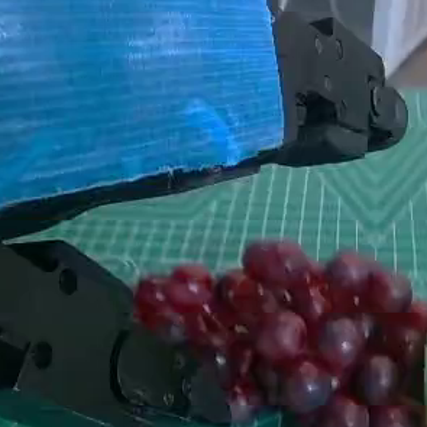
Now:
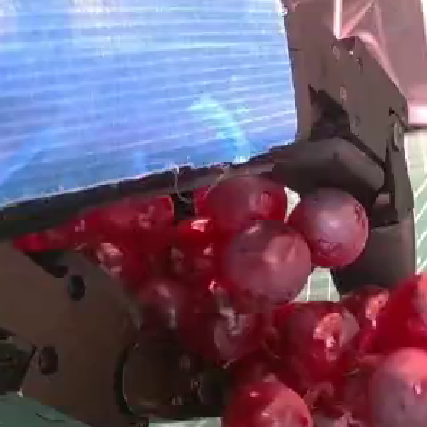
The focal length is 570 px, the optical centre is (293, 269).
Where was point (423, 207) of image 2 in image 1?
[381, 151]
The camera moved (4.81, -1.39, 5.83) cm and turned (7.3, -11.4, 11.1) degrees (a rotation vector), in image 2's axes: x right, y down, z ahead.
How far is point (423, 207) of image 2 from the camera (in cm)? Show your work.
In image 1: (381, 151)
Lens distortion: small
With the camera's turn undone = (381, 151) rotated by (-7.3, 11.4, -11.1) degrees = (480, 195)
Parallax in x = 480 - 423 = 57 px
Pixels from centre = 480 - 293 = 187 px
Depth = (focal length * move right - pixels from centre * move ahead) / parallax = (570 * 4.81 - 187 * 5.83) / 57 = (2741.7 - 1090.21) / 57 = 1651.49 / 57 = 29.0 cm
